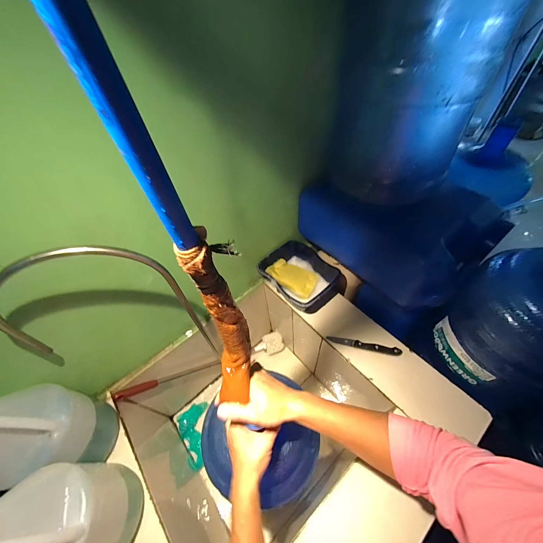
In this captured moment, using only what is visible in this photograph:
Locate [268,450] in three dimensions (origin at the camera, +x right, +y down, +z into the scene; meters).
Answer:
(-0.005, 0.303, 0.422)

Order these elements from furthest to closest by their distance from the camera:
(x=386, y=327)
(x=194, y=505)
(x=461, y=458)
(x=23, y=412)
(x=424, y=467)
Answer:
(x=194, y=505) → (x=386, y=327) → (x=23, y=412) → (x=424, y=467) → (x=461, y=458)

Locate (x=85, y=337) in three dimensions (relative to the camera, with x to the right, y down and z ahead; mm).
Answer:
(-396, 140, 531)

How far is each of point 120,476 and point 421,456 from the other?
1.628 ft

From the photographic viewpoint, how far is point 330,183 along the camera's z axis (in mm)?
607

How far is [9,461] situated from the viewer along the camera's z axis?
0.381 meters

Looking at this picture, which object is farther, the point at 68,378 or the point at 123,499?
the point at 68,378

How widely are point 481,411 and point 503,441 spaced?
59.1 centimetres

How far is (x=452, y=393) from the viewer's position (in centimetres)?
56.1

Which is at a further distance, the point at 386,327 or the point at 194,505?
the point at 194,505

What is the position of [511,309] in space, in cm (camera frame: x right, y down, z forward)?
(41.3, 6.6, 42.9)

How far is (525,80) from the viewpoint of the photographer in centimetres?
124.2

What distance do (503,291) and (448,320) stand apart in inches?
5.26

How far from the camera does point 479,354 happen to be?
1.654 ft

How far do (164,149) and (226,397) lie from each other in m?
0.424

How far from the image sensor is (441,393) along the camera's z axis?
0.567 metres

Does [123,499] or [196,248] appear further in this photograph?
[123,499]

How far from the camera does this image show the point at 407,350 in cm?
62.3

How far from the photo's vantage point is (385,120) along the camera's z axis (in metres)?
0.479

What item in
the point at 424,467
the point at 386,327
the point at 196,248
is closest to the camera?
the point at 196,248

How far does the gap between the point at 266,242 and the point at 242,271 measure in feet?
0.349

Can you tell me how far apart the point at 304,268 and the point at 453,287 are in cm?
38.1

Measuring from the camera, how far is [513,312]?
0.427 m
